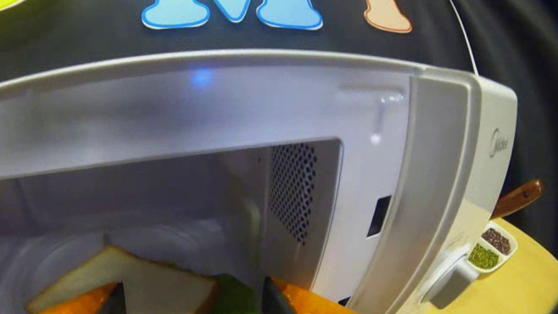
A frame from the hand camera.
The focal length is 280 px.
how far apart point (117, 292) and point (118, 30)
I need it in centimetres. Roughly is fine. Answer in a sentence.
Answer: Going straight from point (117, 292) to point (118, 30) covers 39 cm.
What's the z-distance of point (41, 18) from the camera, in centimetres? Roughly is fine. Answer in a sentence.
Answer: Point (41, 18) lies at roughly 24 cm from the camera.
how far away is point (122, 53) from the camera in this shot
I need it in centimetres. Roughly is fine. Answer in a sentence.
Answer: The depth of point (122, 53) is 32 cm.
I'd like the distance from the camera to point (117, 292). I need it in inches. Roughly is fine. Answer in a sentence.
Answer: Along the camera's viewing axis, point (117, 292) is 4 in out.
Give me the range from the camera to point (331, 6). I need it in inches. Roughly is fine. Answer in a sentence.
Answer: From the viewpoint of this photo, point (331, 6) is 19 in away.
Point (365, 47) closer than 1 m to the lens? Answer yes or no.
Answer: yes
